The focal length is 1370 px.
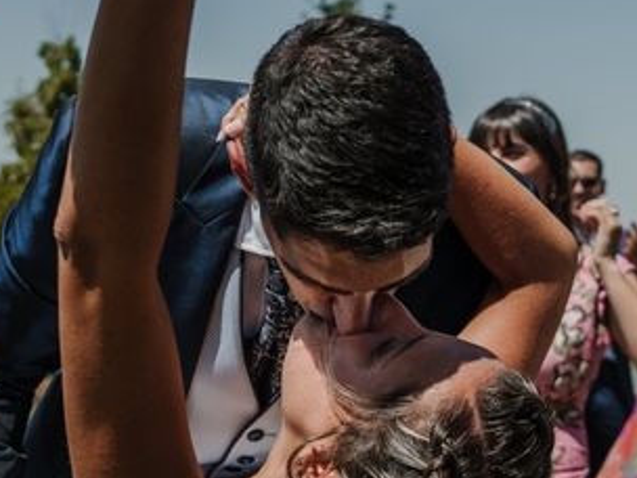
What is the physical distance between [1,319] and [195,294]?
344mm

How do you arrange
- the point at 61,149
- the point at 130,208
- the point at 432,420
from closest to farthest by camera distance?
1. the point at 130,208
2. the point at 432,420
3. the point at 61,149

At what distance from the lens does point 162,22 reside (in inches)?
41.9

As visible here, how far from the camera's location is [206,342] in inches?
92.5

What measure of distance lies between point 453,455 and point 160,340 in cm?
45

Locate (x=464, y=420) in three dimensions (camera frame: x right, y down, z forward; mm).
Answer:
(168, 210, 1588)

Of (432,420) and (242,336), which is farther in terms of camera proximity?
(242,336)

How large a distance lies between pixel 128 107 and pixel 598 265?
342 centimetres

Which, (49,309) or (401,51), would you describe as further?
(49,309)

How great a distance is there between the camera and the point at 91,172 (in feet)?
3.76

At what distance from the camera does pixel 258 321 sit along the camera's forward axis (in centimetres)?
234

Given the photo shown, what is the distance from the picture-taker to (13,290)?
7.47 ft

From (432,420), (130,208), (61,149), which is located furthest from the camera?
(61,149)

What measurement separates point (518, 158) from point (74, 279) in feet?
8.59

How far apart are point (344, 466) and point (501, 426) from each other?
0.62 feet

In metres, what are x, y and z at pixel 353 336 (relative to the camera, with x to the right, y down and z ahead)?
(0.04, 0.13, 1.77)

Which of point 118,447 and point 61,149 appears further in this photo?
point 61,149

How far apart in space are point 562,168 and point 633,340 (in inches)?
30.9

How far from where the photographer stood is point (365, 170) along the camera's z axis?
154 cm

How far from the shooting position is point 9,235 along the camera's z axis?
7.49 ft

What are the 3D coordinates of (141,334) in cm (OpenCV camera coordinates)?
(-16, 9, 124)

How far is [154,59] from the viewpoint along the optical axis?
108 centimetres

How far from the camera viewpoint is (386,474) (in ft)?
5.10
